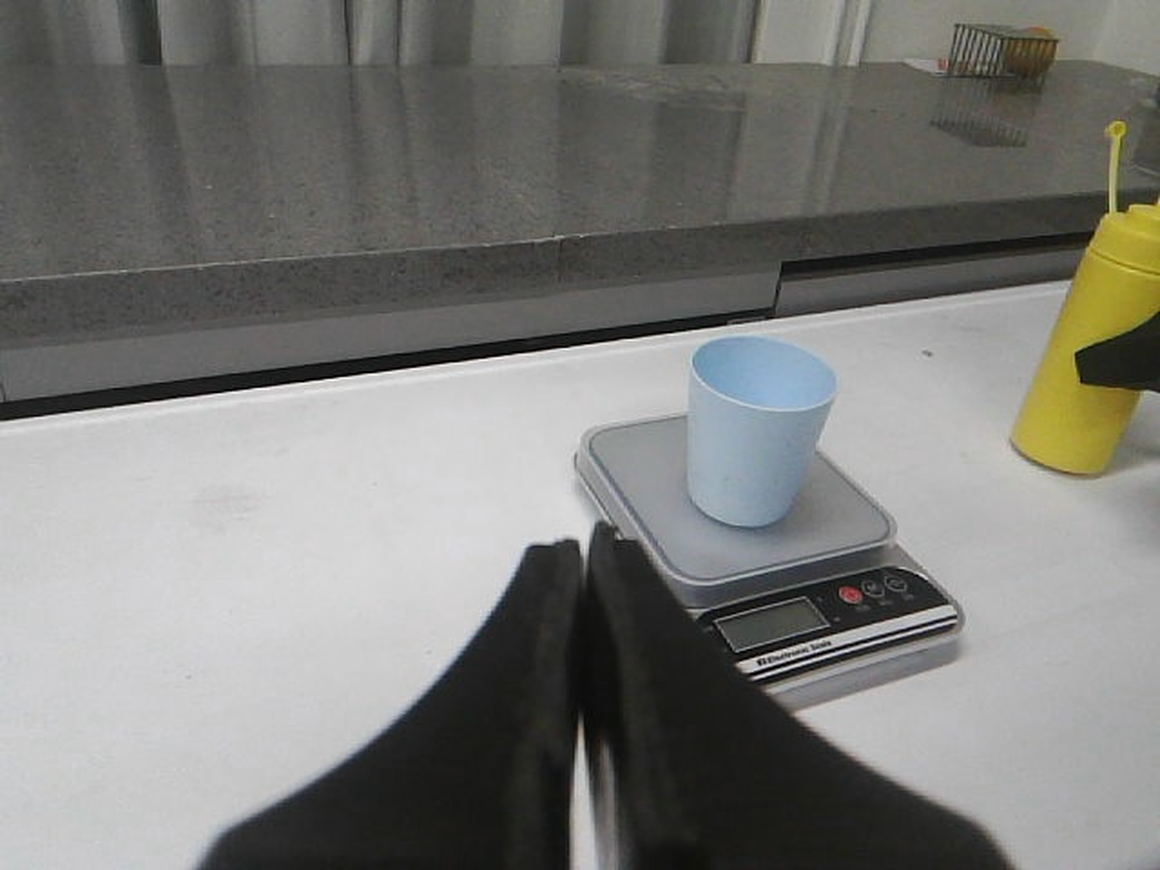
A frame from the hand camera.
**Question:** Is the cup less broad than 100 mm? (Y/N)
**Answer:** Y.

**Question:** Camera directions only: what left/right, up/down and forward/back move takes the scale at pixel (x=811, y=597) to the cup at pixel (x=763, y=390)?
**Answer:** Left: 16 mm; up: 106 mm; forward: 37 mm.

